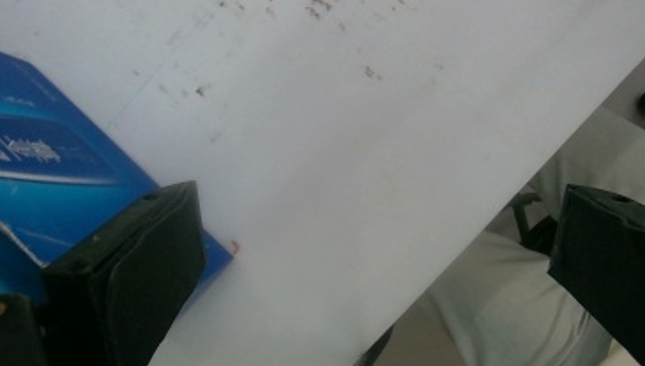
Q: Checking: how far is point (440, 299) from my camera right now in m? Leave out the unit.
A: 0.455
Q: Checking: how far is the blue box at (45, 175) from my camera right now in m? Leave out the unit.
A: 0.221
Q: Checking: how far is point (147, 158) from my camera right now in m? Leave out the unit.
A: 0.333
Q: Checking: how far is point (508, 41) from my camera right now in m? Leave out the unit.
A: 0.313
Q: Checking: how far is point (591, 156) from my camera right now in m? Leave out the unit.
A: 0.438
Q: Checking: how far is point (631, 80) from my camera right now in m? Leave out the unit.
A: 0.916
